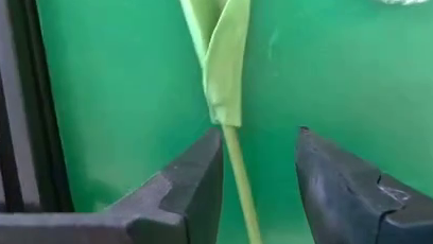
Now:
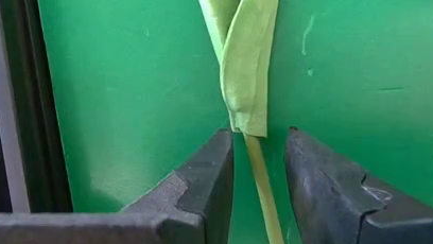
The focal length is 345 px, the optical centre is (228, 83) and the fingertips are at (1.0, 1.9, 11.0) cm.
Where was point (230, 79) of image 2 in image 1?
[212, 79]
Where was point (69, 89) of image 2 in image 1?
[67, 91]
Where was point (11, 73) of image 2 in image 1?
[20, 75]
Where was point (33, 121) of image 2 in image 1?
[38, 119]
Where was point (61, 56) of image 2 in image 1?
[60, 61]
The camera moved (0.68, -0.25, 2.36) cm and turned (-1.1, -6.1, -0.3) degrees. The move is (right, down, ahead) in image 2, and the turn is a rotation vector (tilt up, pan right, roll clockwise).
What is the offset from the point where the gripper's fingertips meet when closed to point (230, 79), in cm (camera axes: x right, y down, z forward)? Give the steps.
Match in image 1: (212, 79)
Lens distortion: small
Without the rotation = (212, 79) rotated by (1.1, 6.1, 0.3) degrees = (249, 72)
Shift in x = 249 - 230 = 19 px
Pixels from centre = 249 - 228 = 21 px
Depth = (focal length * move right - pixels from centre * move ahead) / shift = (345 * 0.68 - 21 * 2.36) / 19 = (234.6 - 49.56) / 19 = 185.04 / 19 = 9.7 cm
Right of the camera = (x - centre x) * depth / focal length = (230 - 228) * 9.7 / 345 = 0.1 cm
Down from the camera = (y - centre y) * depth / focal length = (79 - 83) * 9.7 / 345 = -0.1 cm
From the fingertips = (right, down, depth) - fingertips = (0.1, -0.1, 9.7) - (1.0, 1.9, 11.0) = (-0.9, -2.0, -1.3) cm
Would the fingertips close on that exact spot? no
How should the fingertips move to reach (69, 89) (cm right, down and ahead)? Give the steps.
Match in image 1: (67, 91)
Lens distortion: small
Without the rotation = (67, 91) rotated by (1.1, 6.1, 0.3) degrees = (110, 83)
Shift in x = 110 - 69 = 41 px
Pixels from centre = 110 - 228 = -118 px
Depth = (focal length * move right - pixels from centre * move ahead) / shift = (345 * 0.68 - (-118) * 2.36) / 41 = (234.6 - (-278.48)) / 41 = 513.08 / 41 = 12.5 cm
Right of the camera = (x - centre x) * depth / focal length = (69 - 228) * 12.5 / 345 = -5.8 cm
Down from the camera = (y - centre y) * depth / focal length = (89 - 83) * 12.5 / 345 = 0.2 cm
From the fingertips = (right, down, depth) - fingertips = (-5.8, 0.2, 12.5) - (1.0, 1.9, 11.0) = (-6.8, -1.7, 1.5) cm
Would the fingertips close on that exact spot? no
